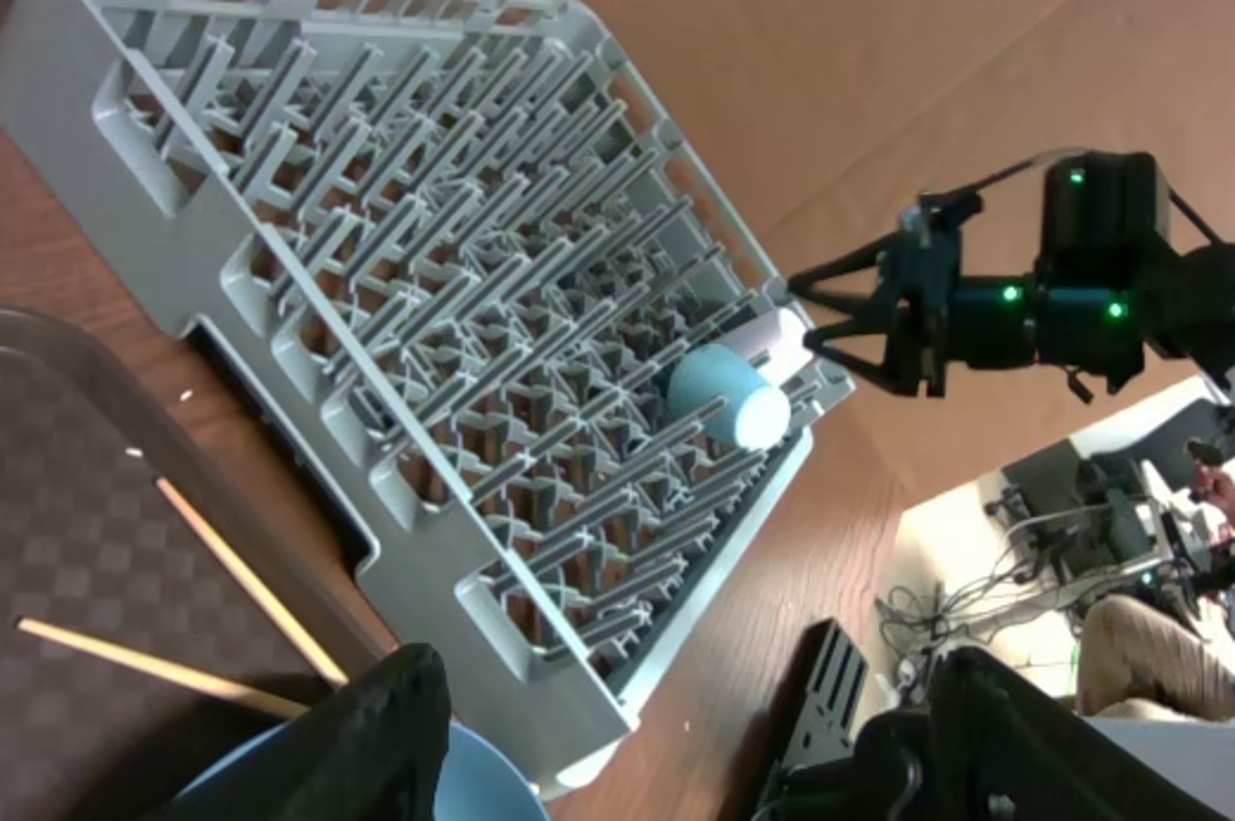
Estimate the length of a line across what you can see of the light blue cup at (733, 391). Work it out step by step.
Actual size ≈ 6.5 cm
Edges: (712, 437), (747, 364)
Size in pixels = √((747 − 712)² + (437 − 364)²) = 81 px
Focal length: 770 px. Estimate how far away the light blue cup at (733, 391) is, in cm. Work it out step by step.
Distance from the camera = focal length × actual size ÷ size in pixels = 770 × 6.5 ÷ 81 = 61.8 cm
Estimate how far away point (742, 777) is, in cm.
55.5
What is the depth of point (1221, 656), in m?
1.772
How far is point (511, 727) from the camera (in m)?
0.402
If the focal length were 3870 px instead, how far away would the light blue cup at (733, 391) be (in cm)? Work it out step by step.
Distance from the camera = focal length × actual size ÷ size in pixels = 3870 × 6.5 ÷ 81 = 310.6 cm
